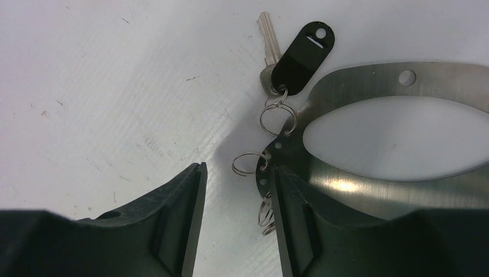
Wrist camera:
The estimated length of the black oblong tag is 50 millimetres.
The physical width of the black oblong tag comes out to 22 millimetres.
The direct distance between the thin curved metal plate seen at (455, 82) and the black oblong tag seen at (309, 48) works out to 86 millimetres.
